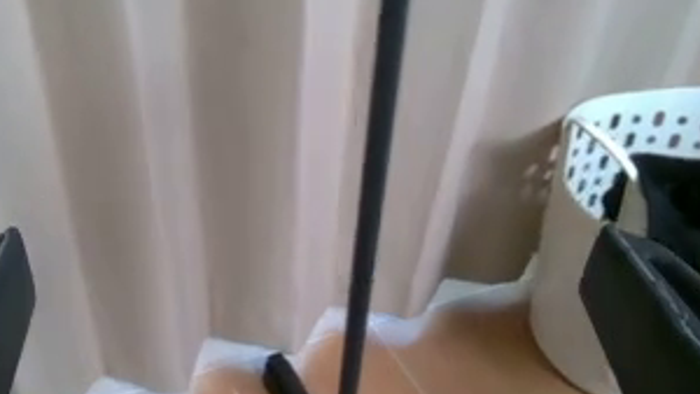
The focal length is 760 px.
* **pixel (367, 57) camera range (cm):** 96
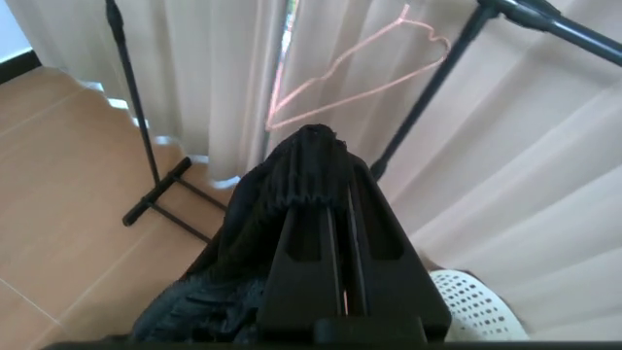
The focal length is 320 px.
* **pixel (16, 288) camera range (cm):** 111
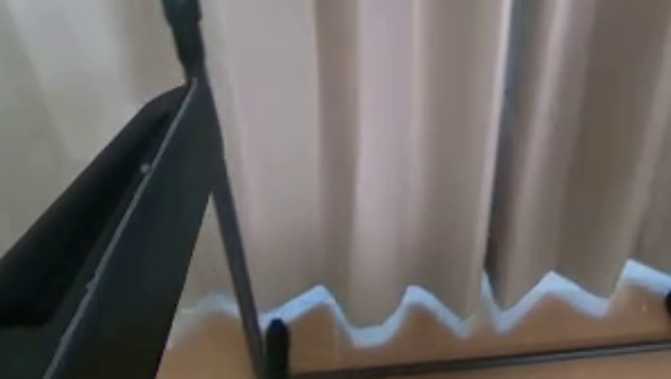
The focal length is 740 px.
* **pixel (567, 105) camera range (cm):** 108
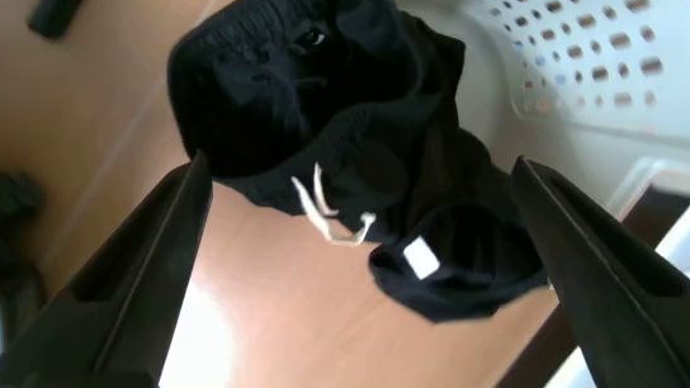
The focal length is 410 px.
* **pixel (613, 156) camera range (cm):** 49
